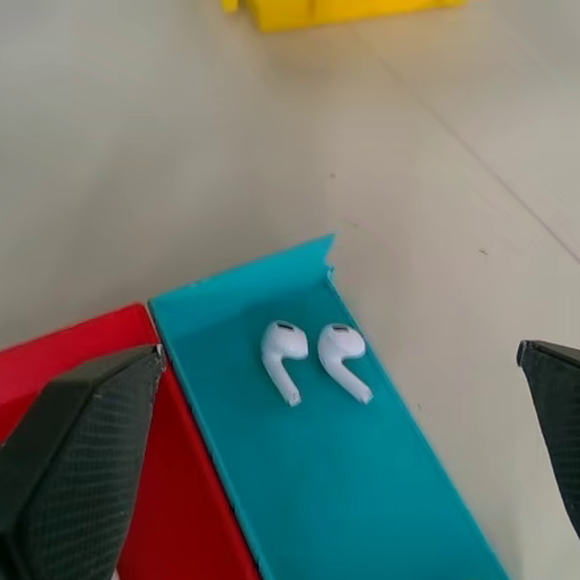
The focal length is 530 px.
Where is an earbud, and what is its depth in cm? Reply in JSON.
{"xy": [286, 341], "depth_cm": 21.8}
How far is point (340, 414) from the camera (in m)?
0.221
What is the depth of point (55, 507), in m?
0.061
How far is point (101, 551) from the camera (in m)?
0.072
